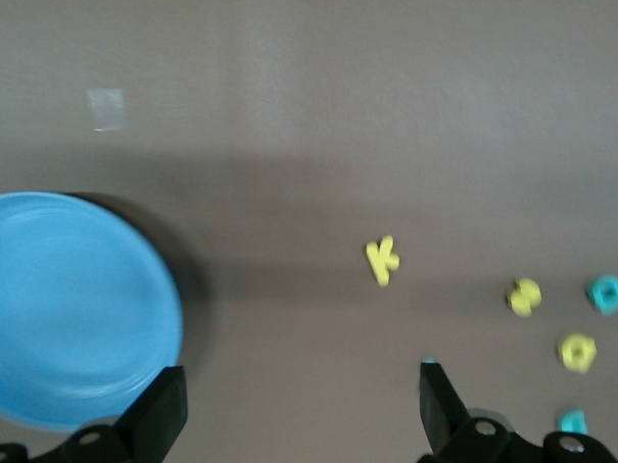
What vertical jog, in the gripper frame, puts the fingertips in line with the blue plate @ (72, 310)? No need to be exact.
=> Down 1 inch.
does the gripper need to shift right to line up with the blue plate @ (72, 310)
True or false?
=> false
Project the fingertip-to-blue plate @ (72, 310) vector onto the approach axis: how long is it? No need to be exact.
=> About 6 inches.
